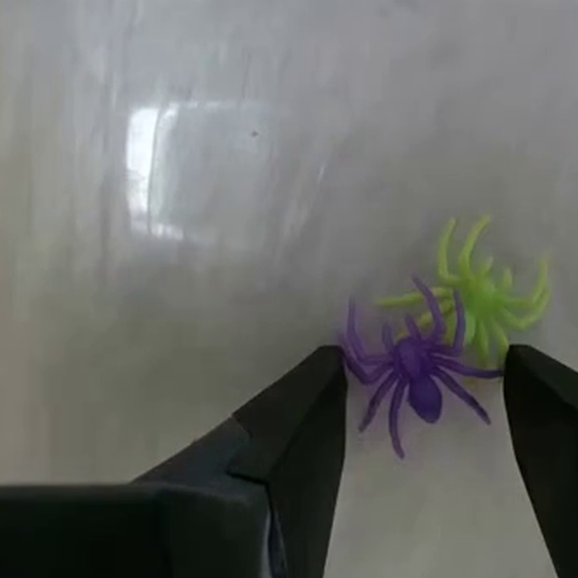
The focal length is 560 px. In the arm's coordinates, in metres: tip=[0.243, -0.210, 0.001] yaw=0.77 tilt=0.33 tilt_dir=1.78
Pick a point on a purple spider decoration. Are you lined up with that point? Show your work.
Purple spider decoration: at (409, 361)
Where the gripper would land: (422, 372)
Error right in the image ≈ -0.004 m
Error up in the image ≈ 0.003 m
Image right, in the arm's axes = (cos(yaw), sin(yaw)) = (cos(0.77), sin(0.77)) = (0.718, 0.696)
Image up, in the arm's axes = (-sin(yaw), cos(yaw)) = (-0.696, 0.718)
Move = error right × image right + error up × image up = -0.004 × (0.718, 0.696) + 0.003 × (-0.696, 0.718) = (-0.005, -0.001) m
Target = tip + move = (0.243, -0.210) + (-0.005, -0.001) = (0.238, -0.211) m
Distance to move = √((-0.005)² + (-0.001)²) = 0.005 m
Lined up (within 0.02 m)? 0.005 < 0.02, so yes
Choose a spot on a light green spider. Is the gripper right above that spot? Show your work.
Light green spider: at (482, 289)
Where the gripper would land: (422, 372)
Error right in the image ≈ 0.010 m
Error up in the image ≈ 0.016 m
Image right, in the arm's axes = (cos(yaw), sin(yaw)) = (cos(0.77), sin(0.77)) = (0.718, 0.696)
Image up, in the arm's axes = (-sin(yaw), cos(yaw)) = (-0.696, 0.718)
Move = error right × image right + error up × image up = 0.010 × (0.718, 0.696) + 0.016 × (-0.696, 0.718) = (-0.004, 0.018) m
Target = tip + move = (0.243, -0.210) + (-0.004, 0.018) = (0.239, -0.192) m
Distance to move = √((-0.004)² + 0.018²) = 0.018 m
Lined up (within 0.02 m)? 0.018 < 0.02, so yes
